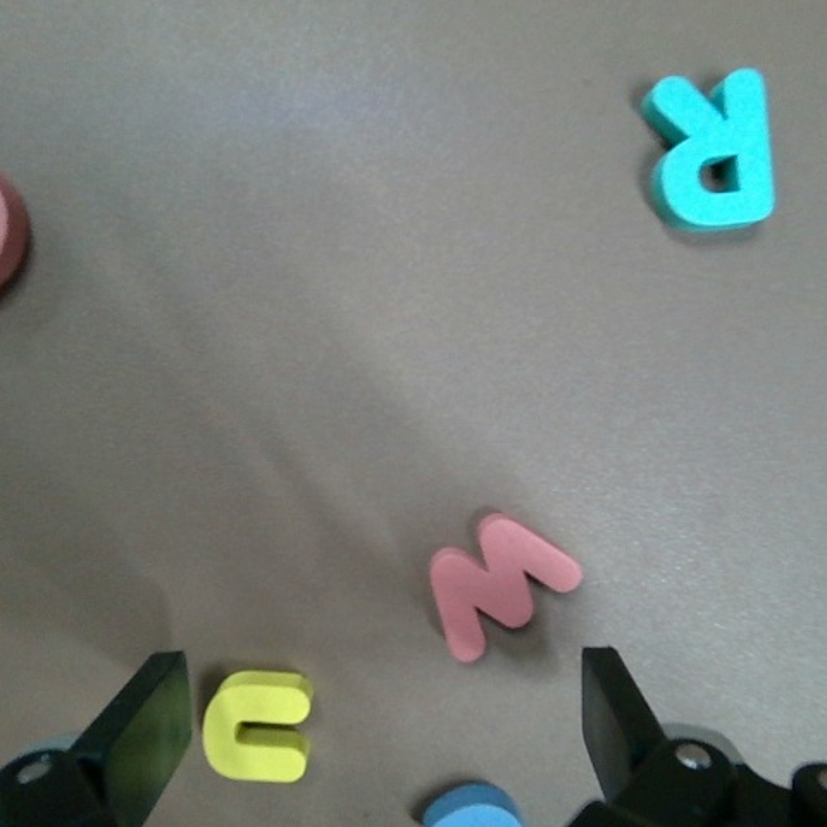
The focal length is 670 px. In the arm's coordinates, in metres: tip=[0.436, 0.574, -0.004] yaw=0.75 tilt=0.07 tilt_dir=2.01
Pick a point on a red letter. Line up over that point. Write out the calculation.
Red letter: pixel (503, 583)
Going straight down, the gripper lands at: (387, 658)
Offset right in the image ≈ 0.028 m
Offset up in the image ≈ 0.020 m
Image right, in the arm's axes = (cos(yaw), sin(yaw)) = (cos(0.75), sin(0.75)) = (0.732, 0.682)
Image up, in the arm's axes = (-sin(yaw), cos(yaw)) = (-0.682, 0.732)
Move = offset right × image right + offset up × image up = 0.028 × (0.732, 0.682) + 0.020 × (-0.682, 0.732) = (0.007, 0.034) m
Target = tip + move = (0.436, 0.574) + (0.007, 0.034) = (0.443, 0.608) m
Distance to move = √(0.007² + 0.034²) = 0.035 m
Lined up to begin with (within 0.02 m)? 0.035 ≥ 0.02, so no
